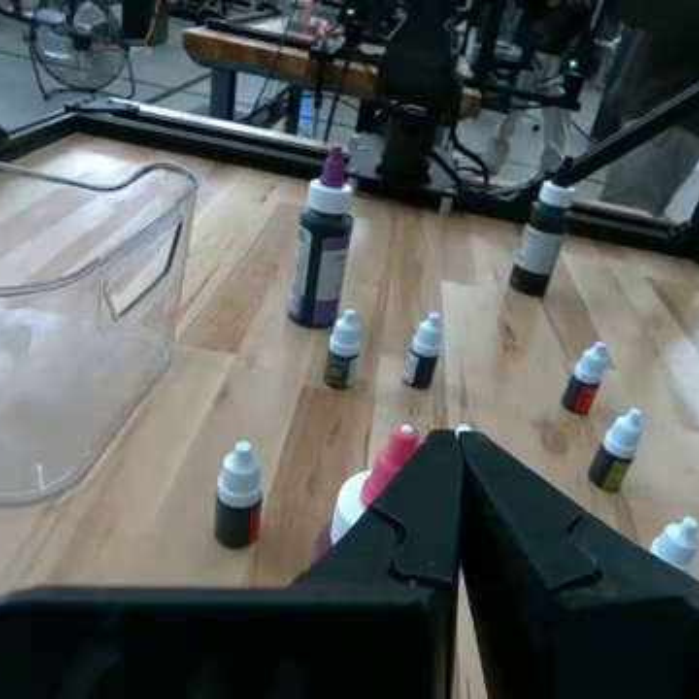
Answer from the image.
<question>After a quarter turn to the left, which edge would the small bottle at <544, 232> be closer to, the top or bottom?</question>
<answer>Top</answer>
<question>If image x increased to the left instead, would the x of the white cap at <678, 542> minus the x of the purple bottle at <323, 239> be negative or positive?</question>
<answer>Negative</answer>
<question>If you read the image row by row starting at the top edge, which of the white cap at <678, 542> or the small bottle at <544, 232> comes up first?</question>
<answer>The small bottle</answer>
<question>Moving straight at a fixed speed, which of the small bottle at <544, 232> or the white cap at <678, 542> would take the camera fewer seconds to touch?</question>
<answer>The white cap</answer>
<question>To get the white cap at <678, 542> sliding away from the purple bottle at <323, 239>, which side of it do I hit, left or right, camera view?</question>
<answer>Left</answer>
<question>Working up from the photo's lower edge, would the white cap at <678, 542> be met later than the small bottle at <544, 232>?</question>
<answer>No</answer>
